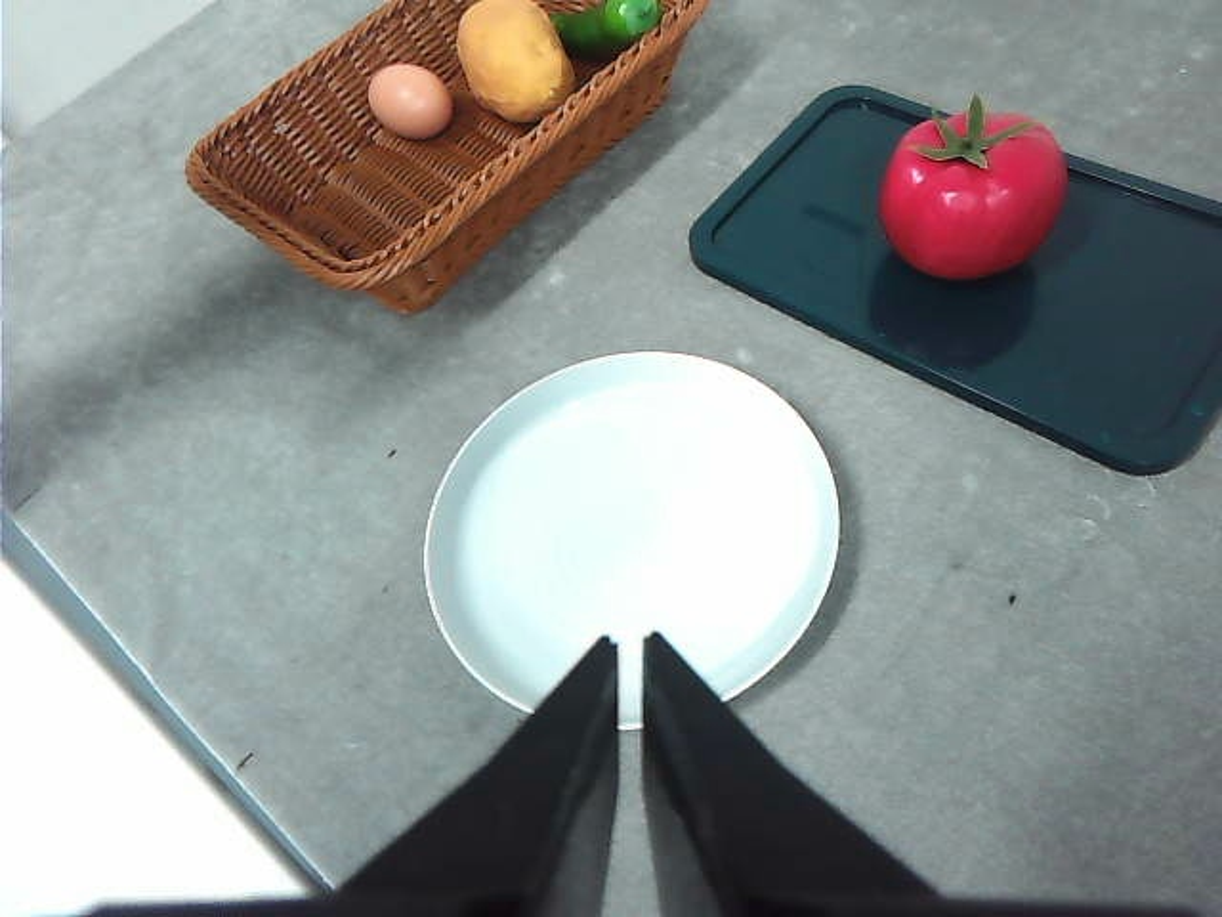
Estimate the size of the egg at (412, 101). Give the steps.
True span ~ 5.0 cm
Edges: (369, 101), (451, 101)
Span in pixels = 451 - 369 = 82 px
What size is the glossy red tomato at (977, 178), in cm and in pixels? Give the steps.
True span ~ 7.7 cm
Edges: (941, 276), (1002, 113)
Span in pixels = sqrt((1002 - 941)**2 + (276 - 113)**2) = 174 px
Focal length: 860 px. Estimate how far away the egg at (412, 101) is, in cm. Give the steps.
Depth = focal length * true span / span in pixels = 860 * 5.0 / 82 = 52.4 cm
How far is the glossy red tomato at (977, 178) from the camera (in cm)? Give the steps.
Depth = focal length * true span / span in pixels = 860 * 7.7 / 174 = 38.1 cm
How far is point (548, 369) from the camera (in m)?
0.458
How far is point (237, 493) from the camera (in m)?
0.453
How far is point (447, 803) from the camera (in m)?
0.080
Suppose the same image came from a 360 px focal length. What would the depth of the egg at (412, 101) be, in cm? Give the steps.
Depth = focal length * true span / span in pixels = 360 * 5.0 / 82 = 22.0 cm
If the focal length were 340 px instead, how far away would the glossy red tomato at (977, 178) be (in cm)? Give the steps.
Depth = focal length * true span / span in pixels = 340 * 7.7 / 174 = 15.0 cm
